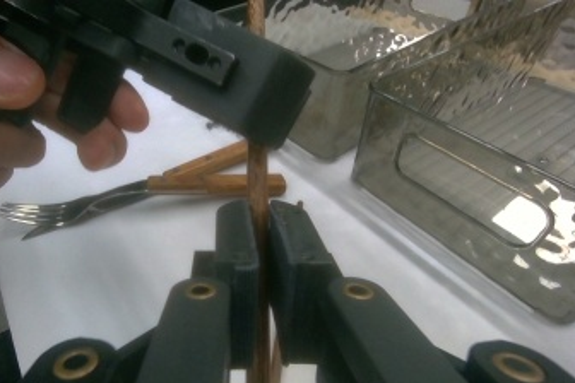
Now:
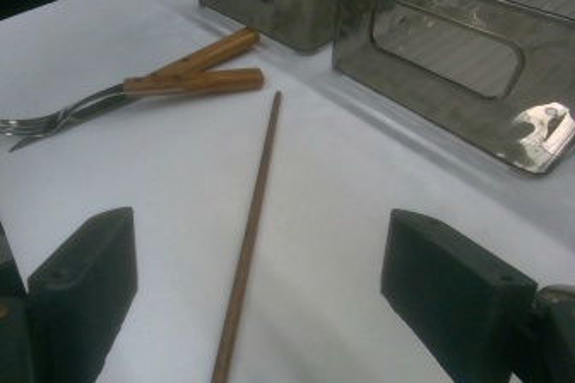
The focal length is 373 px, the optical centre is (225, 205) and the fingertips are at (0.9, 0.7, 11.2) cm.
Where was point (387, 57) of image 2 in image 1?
[411, 184]
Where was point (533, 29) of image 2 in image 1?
[563, 198]
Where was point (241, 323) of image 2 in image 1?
out of view
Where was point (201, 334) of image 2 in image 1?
out of view
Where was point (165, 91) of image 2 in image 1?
[189, 192]
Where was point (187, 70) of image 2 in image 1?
[209, 169]
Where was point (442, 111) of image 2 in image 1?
[462, 241]
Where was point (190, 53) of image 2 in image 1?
[213, 151]
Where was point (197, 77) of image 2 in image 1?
[222, 180]
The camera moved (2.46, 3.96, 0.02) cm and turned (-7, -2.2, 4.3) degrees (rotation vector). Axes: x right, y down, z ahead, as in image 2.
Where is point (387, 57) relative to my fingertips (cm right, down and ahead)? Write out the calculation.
Match in image 1: (411, 184)
Lens distortion: small
With the camera's turn undone = (411, 184) rotated by (7, 2.2, -4.3) degrees = (429, 122)
Shift in y = 122 - 57 = 65 px
Pixels from centre = 122 - 205 = -83 px
Depth = (focal length * move down - pixels from centre * move ahead) / shift = (373 * 3.96 - (-83) * 0.02) / 65 = (1477.08 - (-1.66)) / 65 = 1478.74 / 65 = 22.7 cm
Right of the camera = (x - centre x) * depth / focal length = (387 - 225) * 22.7 / 373 = 9.9 cm
Down from the camera = (y - centre y) * depth / focal length = (57 - 205) * 22.7 / 373 = -9.0 cm
Offset = (right, down, depth) - fingertips = (9.9, -9.0, 22.7) - (0.9, 0.7, 11.2) = (9.0, -9.7, 11.5) cm
Between the fingers? no
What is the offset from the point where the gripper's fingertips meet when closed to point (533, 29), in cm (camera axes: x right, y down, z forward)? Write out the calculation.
Match in image 1: (563, 198)
Lens distortion: small
With the camera's turn undone = (563, 198) rotated by (7, 2.2, -4.3) degrees = (592, 124)
Shift in y = 124 - 29 = 95 px
Pixels from centre = 124 - 205 = -81 px
Depth = (focal length * move down - pixels from centre * move ahead) / shift = (373 * 3.96 - (-81) * 0.02) / 95 = (1477.08 - (-1.62)) / 95 = 1478.7 / 95 = 15.6 cm
Right of the camera = (x - centre x) * depth / focal length = (533 - 225) * 15.6 / 373 = 12.9 cm
Down from the camera = (y - centre y) * depth / focal length = (29 - 205) * 15.6 / 373 = -7.4 cm
Offset = (right, down, depth) - fingertips = (12.9, -7.4, 15.6) - (0.9, 0.7, 11.2) = (12.0, -8.1, 4.4) cm
Between the fingers? no
